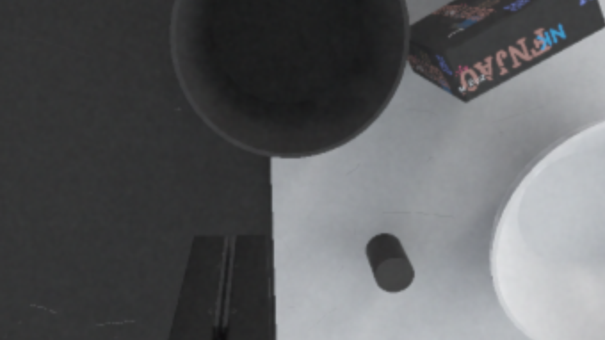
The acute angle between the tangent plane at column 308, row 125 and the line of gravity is 6 degrees.
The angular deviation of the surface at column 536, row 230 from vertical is 90 degrees.
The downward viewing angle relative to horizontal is 71 degrees.
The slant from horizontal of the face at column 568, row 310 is 54 degrees.
